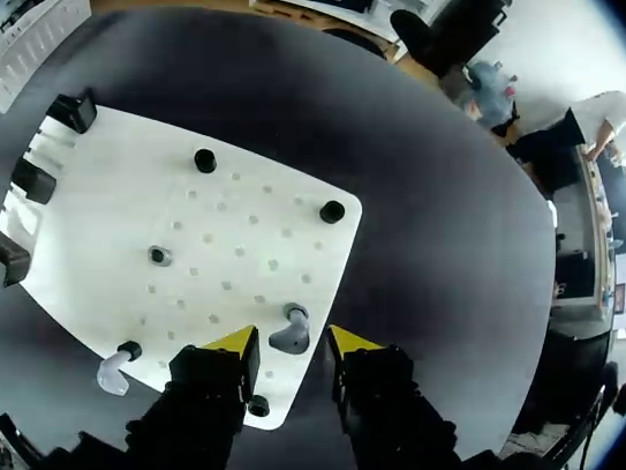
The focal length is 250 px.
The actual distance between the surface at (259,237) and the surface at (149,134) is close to 11 cm.
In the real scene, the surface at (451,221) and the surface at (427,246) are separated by 4 cm, point to point.
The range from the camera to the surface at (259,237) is 13 cm.
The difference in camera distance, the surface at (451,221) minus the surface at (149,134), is 6 cm.
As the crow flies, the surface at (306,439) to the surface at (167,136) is 22 cm.
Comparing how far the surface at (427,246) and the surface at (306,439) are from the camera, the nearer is the surface at (306,439).
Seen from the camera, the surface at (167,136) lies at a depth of 13 cm.
